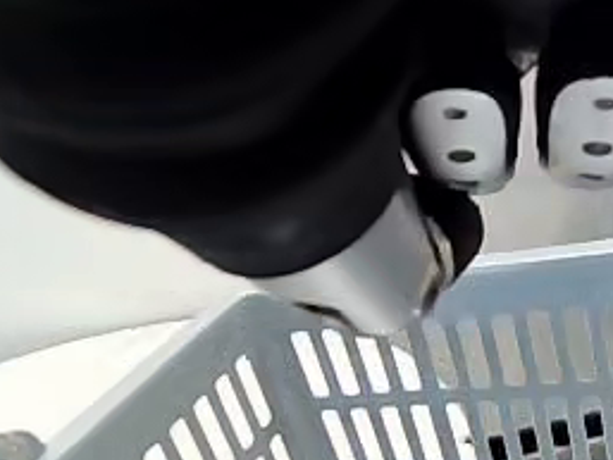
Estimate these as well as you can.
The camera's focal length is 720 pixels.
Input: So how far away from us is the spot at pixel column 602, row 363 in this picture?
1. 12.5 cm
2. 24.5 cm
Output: 2
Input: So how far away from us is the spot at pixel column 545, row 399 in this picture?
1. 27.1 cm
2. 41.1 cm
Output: 1
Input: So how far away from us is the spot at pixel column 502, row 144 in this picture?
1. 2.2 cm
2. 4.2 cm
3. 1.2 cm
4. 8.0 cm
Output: 4
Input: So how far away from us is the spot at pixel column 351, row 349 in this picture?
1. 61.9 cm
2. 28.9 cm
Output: 2
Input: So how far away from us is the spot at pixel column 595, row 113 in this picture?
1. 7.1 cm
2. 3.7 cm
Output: 1
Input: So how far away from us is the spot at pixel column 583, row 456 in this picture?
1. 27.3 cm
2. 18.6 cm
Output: 1
